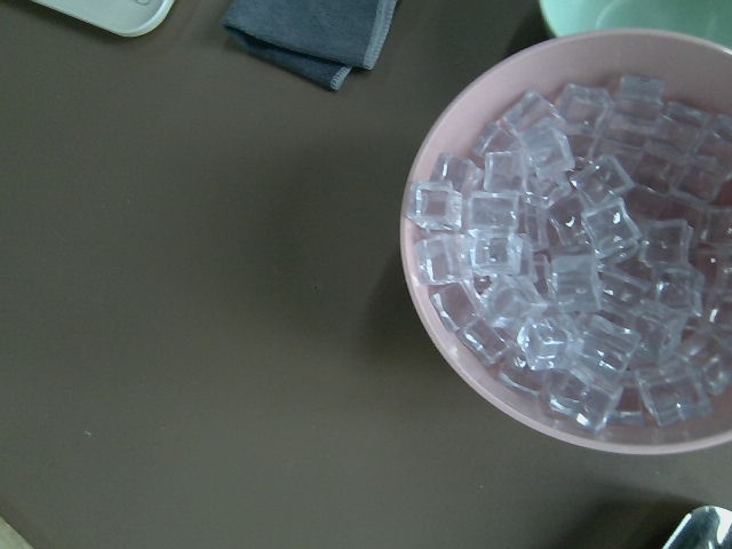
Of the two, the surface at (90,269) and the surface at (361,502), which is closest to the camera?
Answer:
surface at (361,502)
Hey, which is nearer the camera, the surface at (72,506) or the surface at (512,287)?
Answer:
surface at (512,287)
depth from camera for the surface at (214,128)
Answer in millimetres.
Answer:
423
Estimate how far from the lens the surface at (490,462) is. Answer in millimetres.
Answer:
323
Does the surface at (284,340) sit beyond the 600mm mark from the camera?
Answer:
No
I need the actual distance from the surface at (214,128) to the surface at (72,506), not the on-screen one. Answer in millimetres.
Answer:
304
